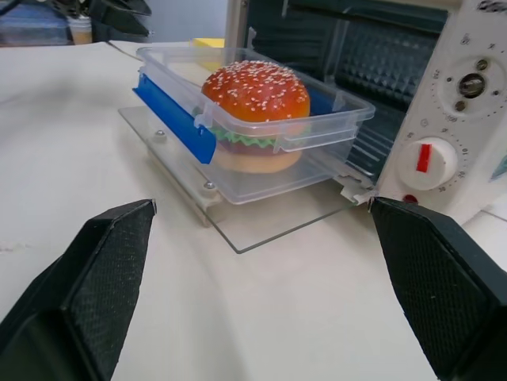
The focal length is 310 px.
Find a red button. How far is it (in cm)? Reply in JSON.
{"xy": [425, 154], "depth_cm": 22.5}
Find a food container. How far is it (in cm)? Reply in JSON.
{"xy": [196, 123], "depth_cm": 22.3}
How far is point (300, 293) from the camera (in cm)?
21.4
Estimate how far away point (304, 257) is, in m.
0.241
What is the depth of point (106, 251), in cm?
6.8
